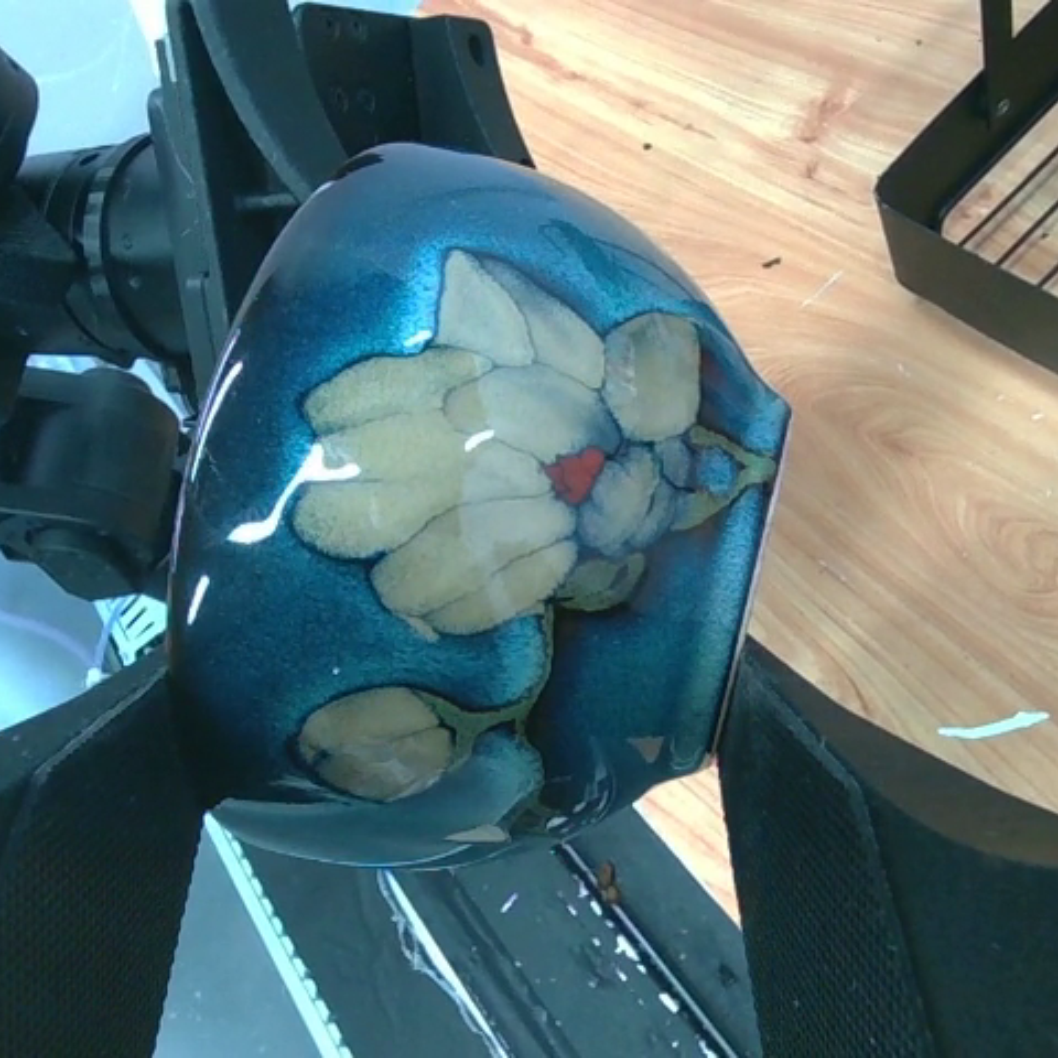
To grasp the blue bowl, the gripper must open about 7.4 centimeters.
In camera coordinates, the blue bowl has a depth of 11.2 centimeters.
